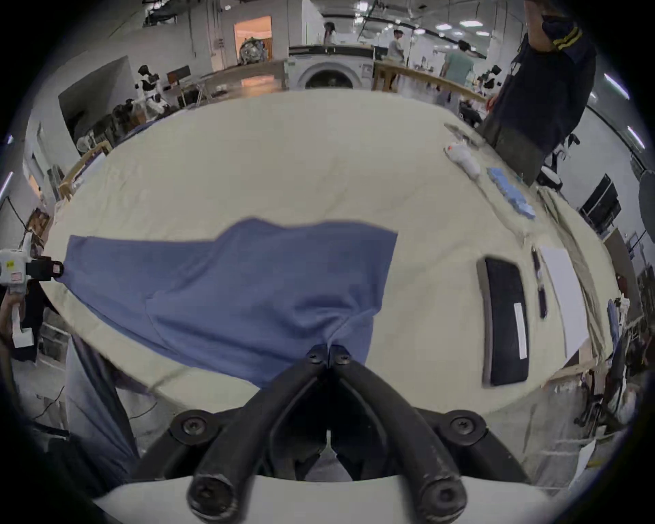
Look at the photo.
Query: Distance of the point at (443, 218) from the lens? Use a full sentence.
Result: Along the camera's viewing axis, the point at (443, 218) is 0.241 m out.
Query: Estimate the distance from the camera to the point at (252, 159). Use a full sentence.
Result: From the lens, the point at (252, 159) is about 0.314 m away.
Query: does the camera sit more than 0.2 m from the point at (200, 212)
Return a boolean.
Result: True
